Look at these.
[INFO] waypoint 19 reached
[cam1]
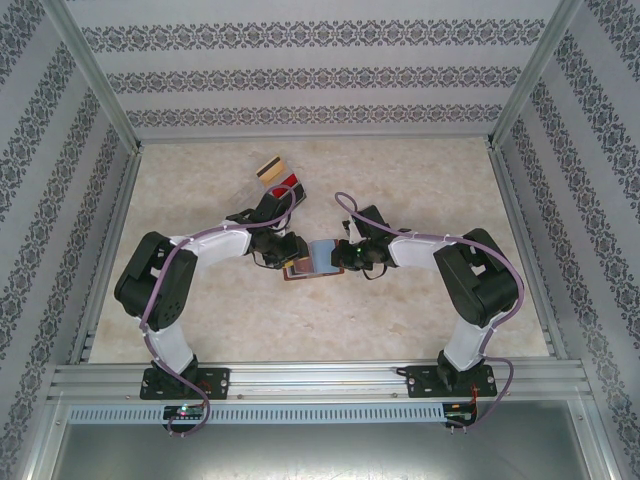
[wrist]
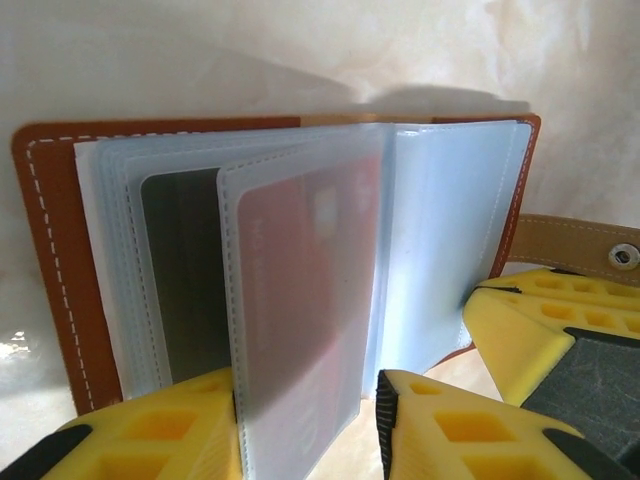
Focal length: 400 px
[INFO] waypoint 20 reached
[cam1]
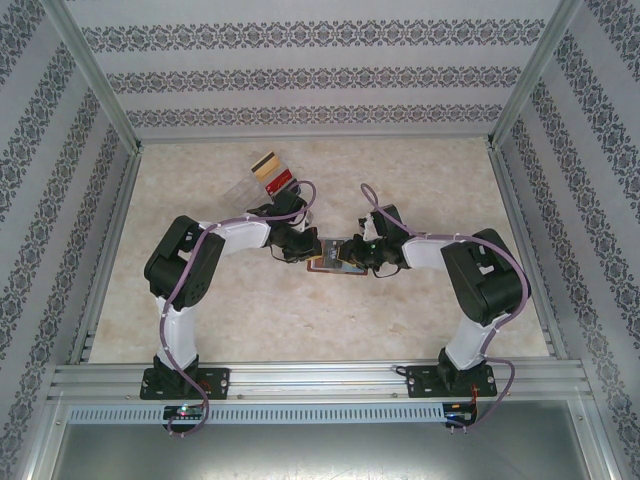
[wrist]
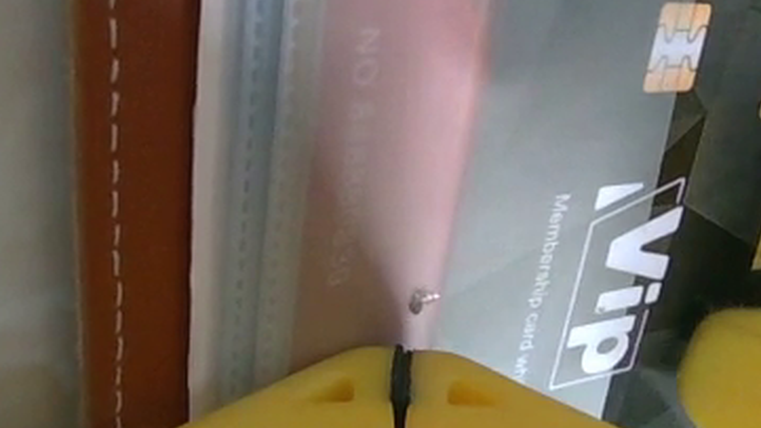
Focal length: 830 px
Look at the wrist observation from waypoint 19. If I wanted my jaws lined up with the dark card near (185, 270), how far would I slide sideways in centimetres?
left 2.7 centimetres

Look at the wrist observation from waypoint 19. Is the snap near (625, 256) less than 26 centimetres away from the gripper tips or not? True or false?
true

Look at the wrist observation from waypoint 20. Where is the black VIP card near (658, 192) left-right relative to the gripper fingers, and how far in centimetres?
right 3.3 centimetres

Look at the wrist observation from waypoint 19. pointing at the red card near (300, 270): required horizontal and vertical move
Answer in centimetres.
left 0.4 centimetres / up 3.1 centimetres

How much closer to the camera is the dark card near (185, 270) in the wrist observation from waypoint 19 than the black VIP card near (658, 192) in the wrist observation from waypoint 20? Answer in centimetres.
2.5 centimetres

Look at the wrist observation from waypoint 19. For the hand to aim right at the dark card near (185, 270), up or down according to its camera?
up

